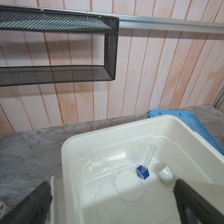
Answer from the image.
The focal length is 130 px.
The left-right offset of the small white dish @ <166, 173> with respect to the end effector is seventeen centimetres to the right.
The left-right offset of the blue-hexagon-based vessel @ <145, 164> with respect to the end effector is ten centimetres to the right.
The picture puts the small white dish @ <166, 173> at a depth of thirty-nine centimetres.
